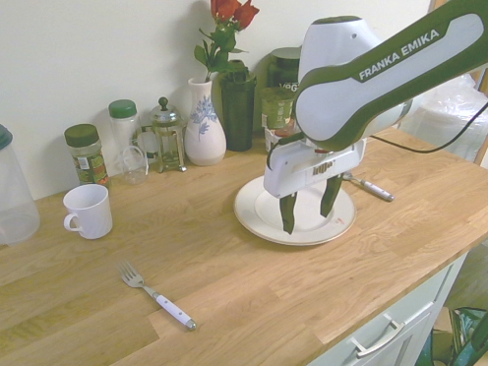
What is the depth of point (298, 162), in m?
0.608
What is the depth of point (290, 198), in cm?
64.9
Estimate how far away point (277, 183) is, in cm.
60.2
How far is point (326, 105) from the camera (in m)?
0.433
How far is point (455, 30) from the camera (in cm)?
33.1
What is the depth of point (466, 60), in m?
0.333
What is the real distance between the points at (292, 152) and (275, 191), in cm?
6.6
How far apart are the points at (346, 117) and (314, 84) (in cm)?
5.5
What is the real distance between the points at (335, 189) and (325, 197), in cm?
2.7
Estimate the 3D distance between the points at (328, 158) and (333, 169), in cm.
3.0
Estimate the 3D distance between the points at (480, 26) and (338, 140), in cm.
17.0
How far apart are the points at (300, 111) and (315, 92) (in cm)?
3.1
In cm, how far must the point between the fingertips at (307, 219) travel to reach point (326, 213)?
4.1
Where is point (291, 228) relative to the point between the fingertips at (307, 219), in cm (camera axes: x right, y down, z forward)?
-3.4, 1.5, -3.4
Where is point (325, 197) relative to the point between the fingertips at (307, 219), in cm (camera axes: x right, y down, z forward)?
3.3, -4.3, -0.3
